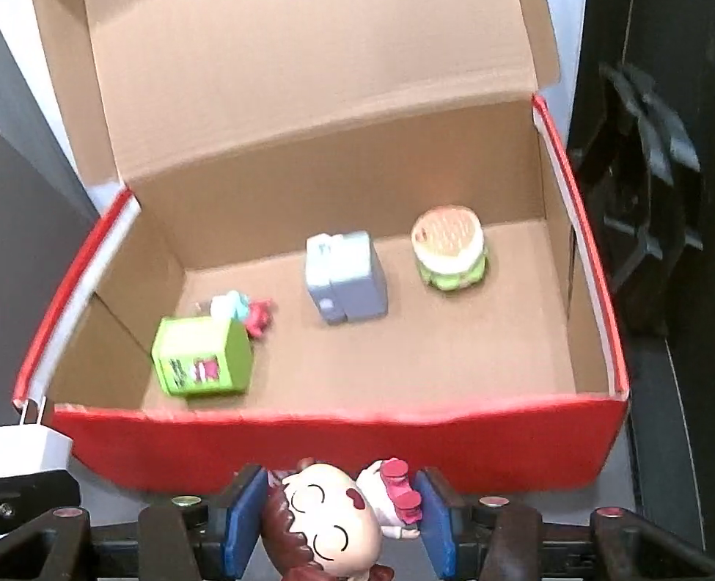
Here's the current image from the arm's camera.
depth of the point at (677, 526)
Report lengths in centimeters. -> About 22.5 cm.
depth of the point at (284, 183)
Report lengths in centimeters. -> About 39.4 cm.
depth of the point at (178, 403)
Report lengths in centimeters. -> About 38.3 cm.
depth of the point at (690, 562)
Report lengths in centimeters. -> About 6.6 cm.
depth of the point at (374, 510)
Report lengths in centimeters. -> About 12.3 cm.
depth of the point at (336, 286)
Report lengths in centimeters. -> About 35.8 cm.
